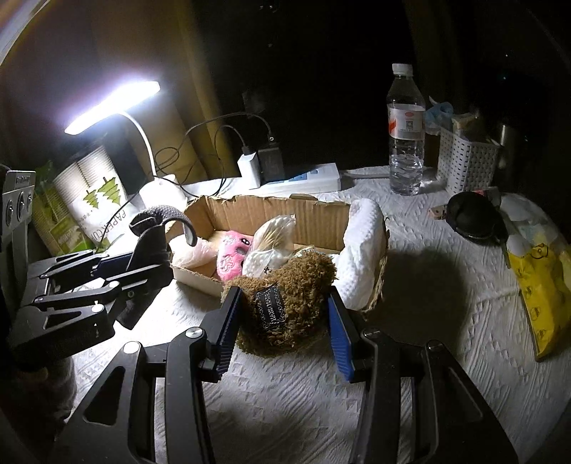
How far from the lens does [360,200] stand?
229 millimetres

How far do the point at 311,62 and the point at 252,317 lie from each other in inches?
23.49

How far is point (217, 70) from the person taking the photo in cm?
45.2

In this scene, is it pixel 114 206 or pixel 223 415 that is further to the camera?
pixel 114 206

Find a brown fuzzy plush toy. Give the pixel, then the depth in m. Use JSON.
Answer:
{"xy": [286, 296], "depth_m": 0.111}

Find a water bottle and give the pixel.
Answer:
(405, 143)

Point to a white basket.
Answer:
(468, 164)

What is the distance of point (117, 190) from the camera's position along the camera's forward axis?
365 mm

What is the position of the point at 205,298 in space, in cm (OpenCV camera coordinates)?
(-9.8, 8.3, 25.8)

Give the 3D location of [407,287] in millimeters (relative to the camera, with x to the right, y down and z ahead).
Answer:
(141, 61, 216)

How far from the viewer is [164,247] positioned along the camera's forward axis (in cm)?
15.5

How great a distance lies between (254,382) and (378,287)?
0.142 m

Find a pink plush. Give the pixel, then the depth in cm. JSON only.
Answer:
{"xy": [232, 253], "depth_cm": 25.8}

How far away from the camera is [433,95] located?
378mm

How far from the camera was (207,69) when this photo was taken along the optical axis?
42.4cm

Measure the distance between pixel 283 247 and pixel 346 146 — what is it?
1.542ft

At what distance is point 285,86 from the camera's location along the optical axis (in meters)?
0.491

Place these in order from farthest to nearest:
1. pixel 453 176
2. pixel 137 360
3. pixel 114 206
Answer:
pixel 114 206 > pixel 453 176 > pixel 137 360

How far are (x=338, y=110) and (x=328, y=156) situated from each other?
140 millimetres

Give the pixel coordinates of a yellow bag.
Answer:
(542, 286)

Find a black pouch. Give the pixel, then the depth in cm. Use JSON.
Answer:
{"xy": [471, 218], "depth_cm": 21.5}

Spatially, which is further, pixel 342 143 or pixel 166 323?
pixel 342 143

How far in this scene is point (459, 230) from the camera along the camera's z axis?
23.0 centimetres
